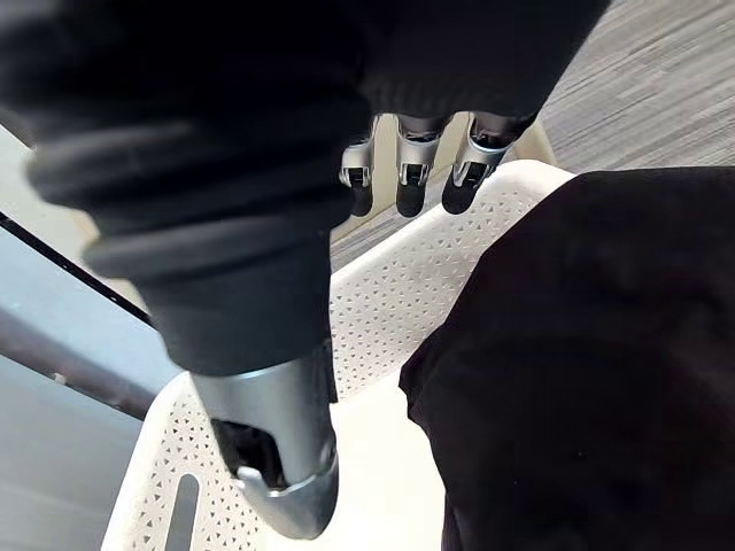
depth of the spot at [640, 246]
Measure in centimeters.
approx. 12.2 centimeters
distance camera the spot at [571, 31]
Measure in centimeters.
approx. 6.6 centimeters
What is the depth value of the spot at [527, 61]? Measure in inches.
approx. 2.7 inches
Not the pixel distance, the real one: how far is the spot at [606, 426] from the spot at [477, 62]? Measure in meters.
approx. 0.120 meters
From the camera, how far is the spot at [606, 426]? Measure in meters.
approx. 0.117 meters
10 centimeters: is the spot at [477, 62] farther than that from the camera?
no
